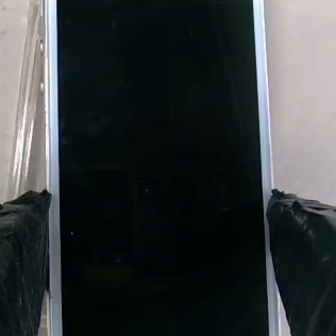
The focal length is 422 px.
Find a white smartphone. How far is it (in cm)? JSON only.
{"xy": [158, 166], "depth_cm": 10.0}
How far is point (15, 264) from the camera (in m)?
0.071
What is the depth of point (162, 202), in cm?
9.9
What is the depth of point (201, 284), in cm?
9.8
